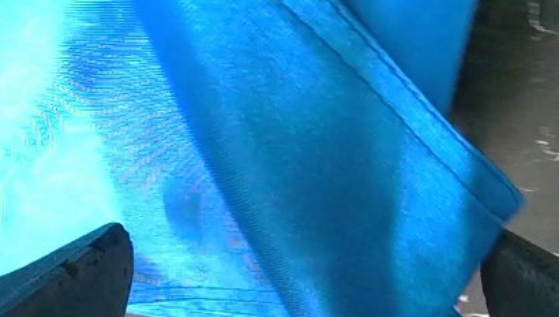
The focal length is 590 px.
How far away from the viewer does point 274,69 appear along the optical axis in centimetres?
11.4

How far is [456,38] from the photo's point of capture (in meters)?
0.12

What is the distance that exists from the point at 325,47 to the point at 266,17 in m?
0.01

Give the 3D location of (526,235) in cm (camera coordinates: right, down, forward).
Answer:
(7.0, 2.2, 16.1)

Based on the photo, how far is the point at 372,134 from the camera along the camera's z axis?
0.12m

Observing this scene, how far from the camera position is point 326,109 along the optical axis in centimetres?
11.6

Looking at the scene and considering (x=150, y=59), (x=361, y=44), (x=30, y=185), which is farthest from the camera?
(x=30, y=185)

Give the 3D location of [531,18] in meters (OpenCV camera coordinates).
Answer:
(0.054, -0.030, 0.122)

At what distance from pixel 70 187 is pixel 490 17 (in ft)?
0.38

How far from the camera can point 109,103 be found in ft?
0.47

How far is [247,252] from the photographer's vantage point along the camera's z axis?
0.17 meters

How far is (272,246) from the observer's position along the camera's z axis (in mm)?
130

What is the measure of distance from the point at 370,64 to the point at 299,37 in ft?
0.05

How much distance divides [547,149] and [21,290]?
120 mm

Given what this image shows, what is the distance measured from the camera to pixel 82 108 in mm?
146

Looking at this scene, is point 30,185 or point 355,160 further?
point 30,185

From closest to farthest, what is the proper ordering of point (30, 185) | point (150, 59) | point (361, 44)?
point (361, 44)
point (150, 59)
point (30, 185)

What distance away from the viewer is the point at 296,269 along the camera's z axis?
13.0 cm

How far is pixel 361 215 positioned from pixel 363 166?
0.037ft

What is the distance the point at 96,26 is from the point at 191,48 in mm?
29

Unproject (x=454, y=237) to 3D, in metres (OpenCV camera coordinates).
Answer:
(0.038, 0.017, 0.124)

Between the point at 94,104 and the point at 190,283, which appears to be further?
the point at 190,283

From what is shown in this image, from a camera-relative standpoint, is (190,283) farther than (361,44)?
Yes
